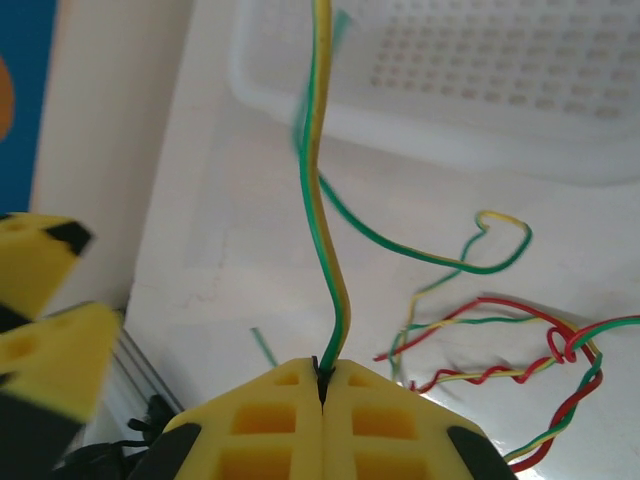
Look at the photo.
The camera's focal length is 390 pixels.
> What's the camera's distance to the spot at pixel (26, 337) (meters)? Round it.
~0.14 m
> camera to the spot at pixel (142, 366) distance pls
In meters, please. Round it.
~0.56 m
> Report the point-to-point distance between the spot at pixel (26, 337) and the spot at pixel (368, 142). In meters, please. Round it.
~0.16 m
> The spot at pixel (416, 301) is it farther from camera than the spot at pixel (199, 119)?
no
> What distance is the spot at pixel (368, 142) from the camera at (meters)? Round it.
~0.19 m
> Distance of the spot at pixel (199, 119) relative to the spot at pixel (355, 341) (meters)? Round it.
~0.34 m
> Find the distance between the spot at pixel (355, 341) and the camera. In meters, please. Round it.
~0.32 m
